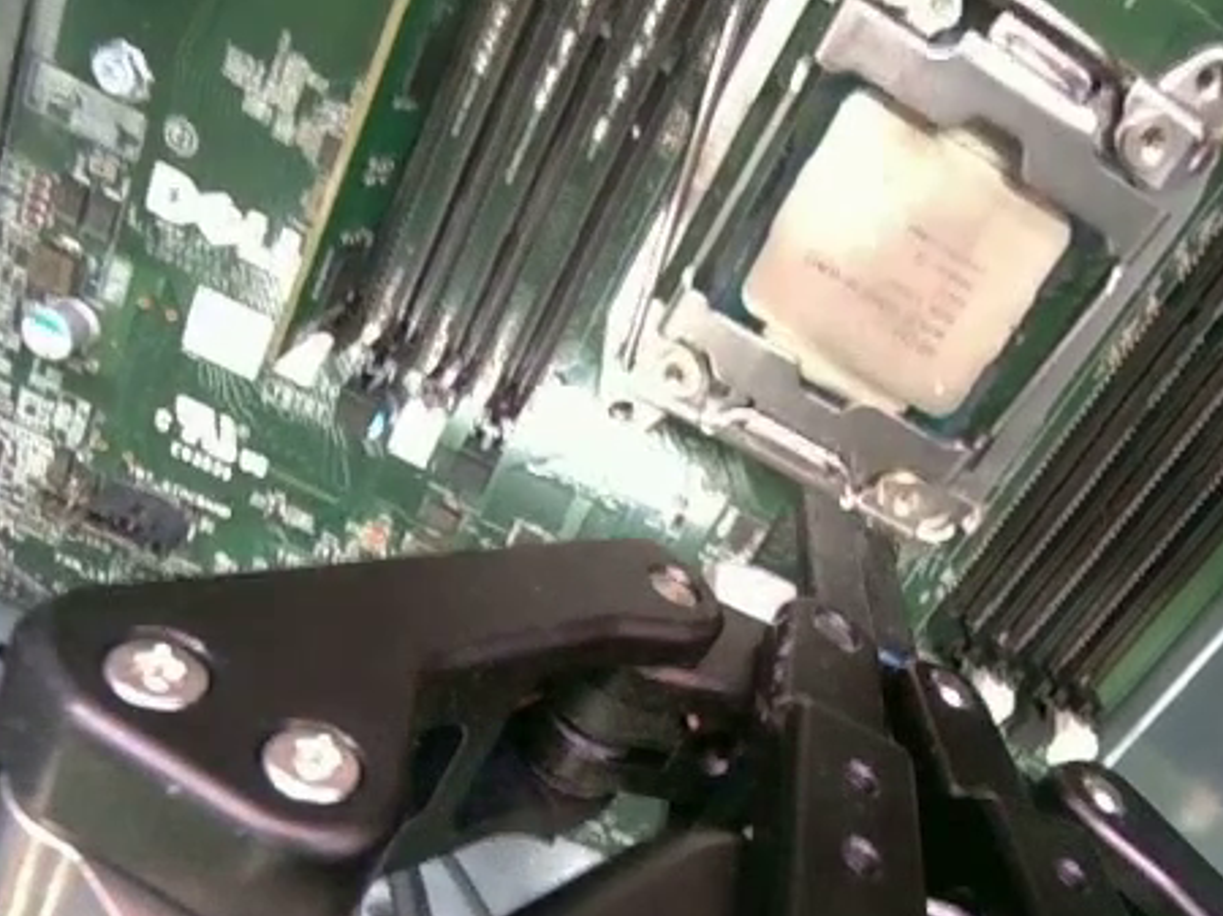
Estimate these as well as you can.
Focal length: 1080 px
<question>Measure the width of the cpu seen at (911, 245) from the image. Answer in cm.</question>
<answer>4.3 cm</answer>
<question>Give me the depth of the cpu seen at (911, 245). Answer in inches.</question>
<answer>6.9 in</answer>
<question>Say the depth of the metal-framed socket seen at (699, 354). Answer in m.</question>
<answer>0.186 m</answer>
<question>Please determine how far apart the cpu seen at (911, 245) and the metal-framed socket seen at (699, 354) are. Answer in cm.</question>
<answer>4.0 cm</answer>
